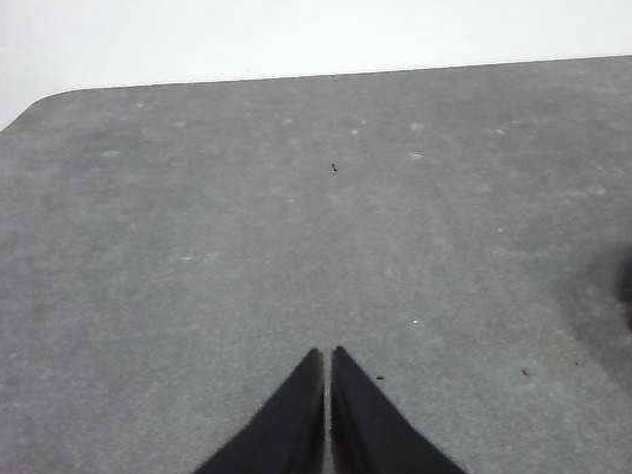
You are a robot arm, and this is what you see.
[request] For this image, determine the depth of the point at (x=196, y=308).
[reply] 0.322 metres
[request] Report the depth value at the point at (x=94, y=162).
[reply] 0.502 metres
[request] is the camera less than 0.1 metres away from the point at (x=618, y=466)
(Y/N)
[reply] N
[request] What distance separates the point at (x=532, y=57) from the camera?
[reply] 0.699 metres
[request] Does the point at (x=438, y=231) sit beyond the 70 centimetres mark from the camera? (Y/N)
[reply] N
